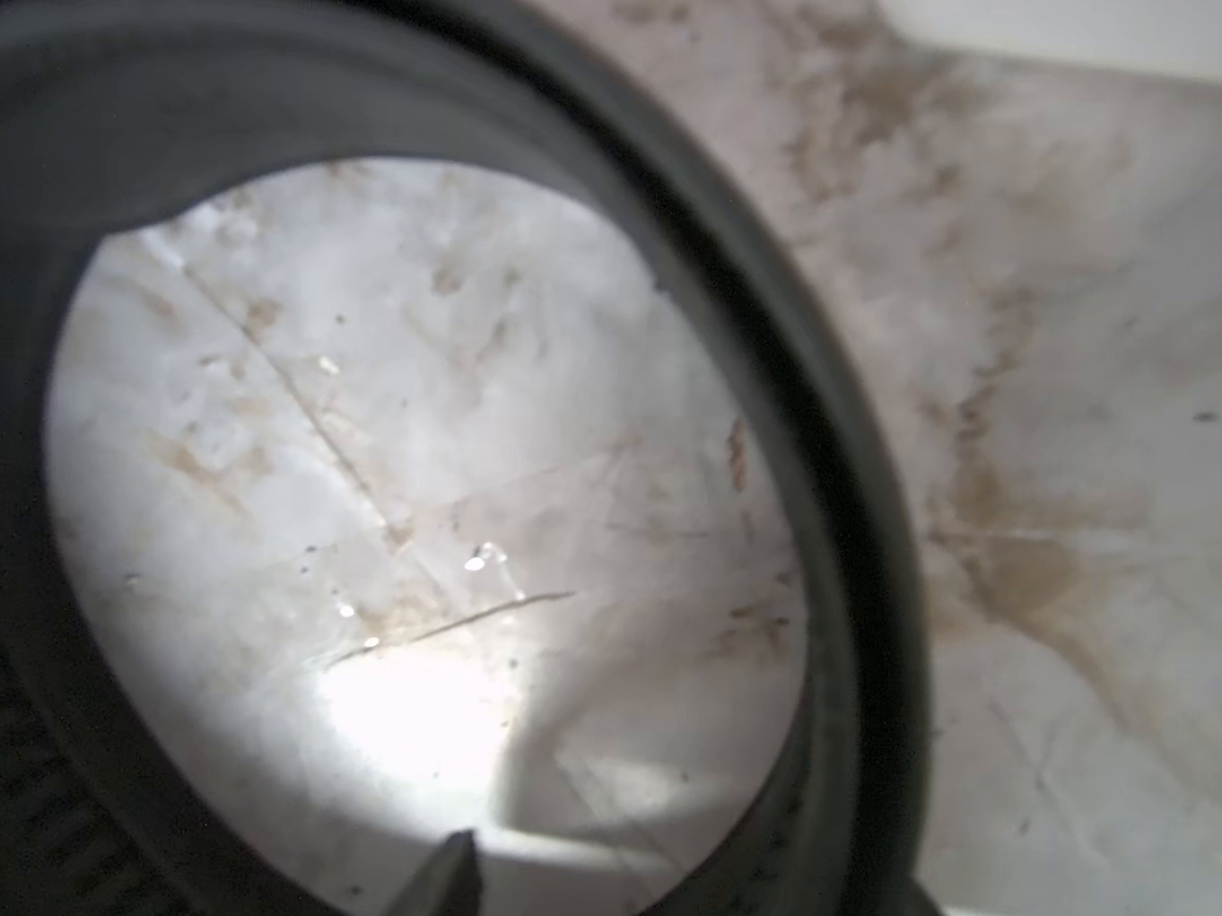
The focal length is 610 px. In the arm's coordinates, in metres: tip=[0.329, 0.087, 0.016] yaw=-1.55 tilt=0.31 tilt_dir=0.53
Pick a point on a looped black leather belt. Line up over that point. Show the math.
Looped black leather belt: pixel (25, 117)
Going straight down, the gripper lands at: (671, 840)
Offset right in the picture ≈ -0.078 m
Offset up in the picture ≈ 0.100 m
Picture right, in the arm's axes = (cos(yaw), sin(yaw)) = (cos(-1.55), sin(-1.55)) = (0.021, -1.000)
Picture up, in the arm's axes = (-sin(yaw), cos(yaw)) = (1.000, 0.021)
Move = offset right * picture right + offset up * picture up = -0.078 * (0.021, -1.000) + 0.100 * (1.000, 0.021) = (0.098, 0.080) m
Goal = tip + move = (0.329, 0.087) + (0.098, 0.080) = (0.427, 0.167) m
Length of the move = sqrt(0.098^2 + 0.080^2) = 0.127 m
Lined up to begin with (within 0.02 m)? 0.127 >= 0.02, so no
